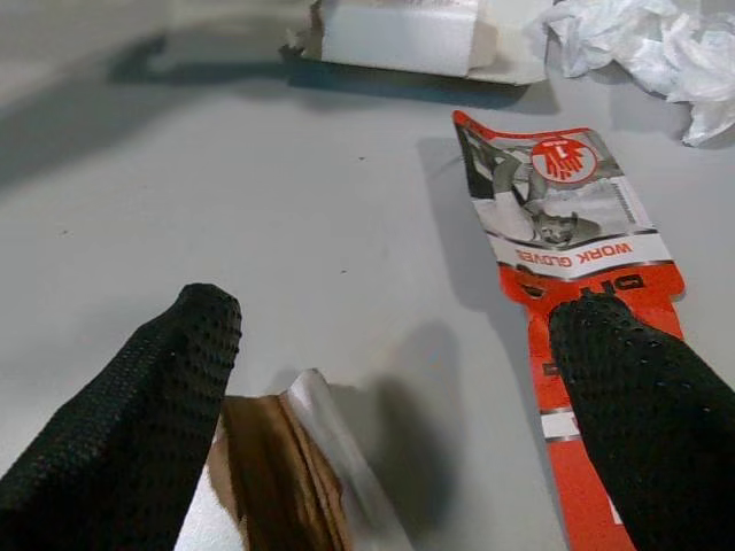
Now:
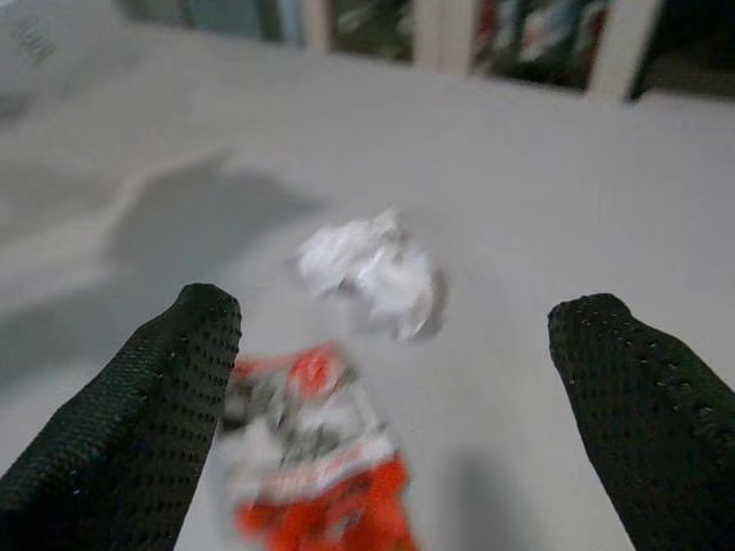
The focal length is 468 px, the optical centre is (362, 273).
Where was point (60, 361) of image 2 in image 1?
[275, 94]
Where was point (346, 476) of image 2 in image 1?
[609, 270]
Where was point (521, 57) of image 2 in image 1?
out of view
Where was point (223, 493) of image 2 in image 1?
[461, 256]
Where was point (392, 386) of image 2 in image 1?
[664, 189]
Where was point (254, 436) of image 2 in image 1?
[498, 207]
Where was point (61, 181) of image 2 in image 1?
out of view
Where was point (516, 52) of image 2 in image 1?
out of view
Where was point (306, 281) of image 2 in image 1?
[554, 53]
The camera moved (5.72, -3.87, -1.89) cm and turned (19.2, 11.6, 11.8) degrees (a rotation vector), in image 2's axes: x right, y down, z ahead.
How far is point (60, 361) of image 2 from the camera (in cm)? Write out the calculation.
Same point in image 1: (275, 94)
Lens distortion: small
Corrected for the turn = (275, 94) rotated by (-19.2, -11.6, -11.8) degrees = (161, 283)
Shift in x = 161 - 60 = 101 px
Pixels from centre = 161 - 362 = -201 px
Depth = (focal length * move right - pixels from centre * move ahead) / shift = (468 * 5.72 - (-201) * (-1.89)) / 101 = (2676.96 - 379.89) / 101 = 2297.07 / 101 = 22.7 cm
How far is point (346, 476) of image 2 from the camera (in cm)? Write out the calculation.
Same point in image 1: (609, 270)
Lens distortion: small
Corrected for the turn = (609, 270) rotated by (-19.2, -11.6, -11.8) degrees = (515, 385)
Shift in x = 515 - 346 = 169 px
Pixels from centre = 515 - 362 = 153 px
Depth = (focal length * move right - pixels from centre * move ahead) / shift = (468 * 5.72 - 153 * (-1.89)) / 169 = (2676.96 - (-289.17)) / 169 = 2966.13 / 169 = 17.6 cm
